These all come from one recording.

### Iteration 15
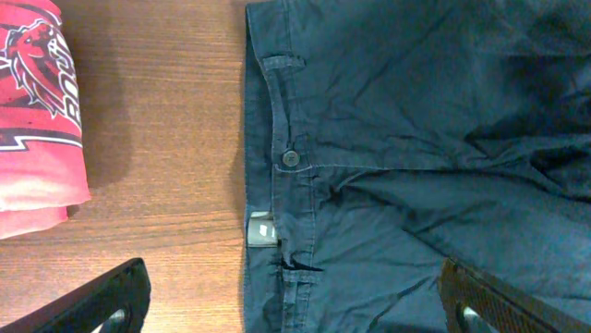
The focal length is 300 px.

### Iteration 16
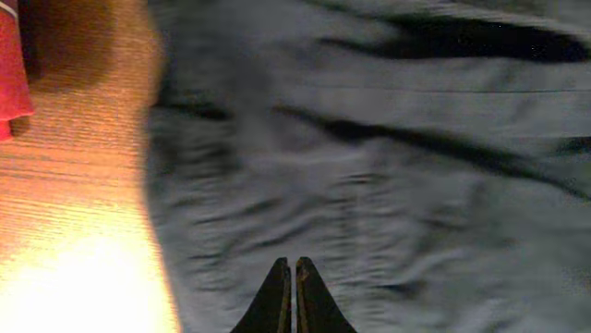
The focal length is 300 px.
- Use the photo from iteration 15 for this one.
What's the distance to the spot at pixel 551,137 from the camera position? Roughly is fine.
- The camera is 32 centimeters from the spot at pixel 551,137.
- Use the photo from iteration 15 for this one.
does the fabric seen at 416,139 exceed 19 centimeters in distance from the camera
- yes
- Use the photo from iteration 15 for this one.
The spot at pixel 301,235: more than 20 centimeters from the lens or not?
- yes
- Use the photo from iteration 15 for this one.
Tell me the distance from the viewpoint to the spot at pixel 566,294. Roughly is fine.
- Its depth is about 32 centimeters.
